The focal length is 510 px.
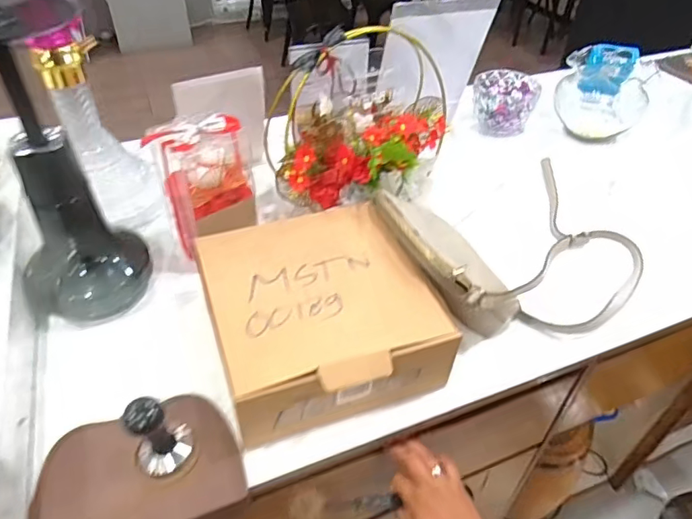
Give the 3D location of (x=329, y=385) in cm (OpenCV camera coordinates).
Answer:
(-1.6, 12.8, 51.8)

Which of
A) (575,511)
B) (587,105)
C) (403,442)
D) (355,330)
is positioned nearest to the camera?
(355,330)

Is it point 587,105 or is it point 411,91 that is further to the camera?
point 587,105

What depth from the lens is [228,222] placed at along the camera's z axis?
764 mm

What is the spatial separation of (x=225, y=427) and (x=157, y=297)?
0.801ft

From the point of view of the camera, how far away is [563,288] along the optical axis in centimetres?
85.9

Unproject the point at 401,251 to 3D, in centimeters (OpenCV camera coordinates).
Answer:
(7.2, -1.1, 66.7)

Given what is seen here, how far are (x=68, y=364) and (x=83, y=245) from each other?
15.5cm

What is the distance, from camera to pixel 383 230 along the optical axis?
699mm

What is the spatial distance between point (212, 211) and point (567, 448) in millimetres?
888

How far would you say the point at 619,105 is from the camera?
1175 millimetres

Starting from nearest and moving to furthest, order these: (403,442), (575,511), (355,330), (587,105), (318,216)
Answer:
1. (355,330)
2. (403,442)
3. (318,216)
4. (587,105)
5. (575,511)

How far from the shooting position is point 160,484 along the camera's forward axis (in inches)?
21.17

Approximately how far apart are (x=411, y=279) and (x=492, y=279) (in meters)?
0.150

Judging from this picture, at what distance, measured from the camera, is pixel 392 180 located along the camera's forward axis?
79.2 cm

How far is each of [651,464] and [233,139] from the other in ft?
4.742

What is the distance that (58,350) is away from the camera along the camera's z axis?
2.167ft

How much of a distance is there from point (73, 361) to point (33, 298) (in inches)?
5.03

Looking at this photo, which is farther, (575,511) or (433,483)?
(575,511)

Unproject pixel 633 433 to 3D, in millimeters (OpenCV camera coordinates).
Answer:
(712, 432, 1258)

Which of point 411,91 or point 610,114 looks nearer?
point 411,91

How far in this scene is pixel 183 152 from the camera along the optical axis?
2.281ft

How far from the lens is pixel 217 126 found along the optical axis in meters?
0.711
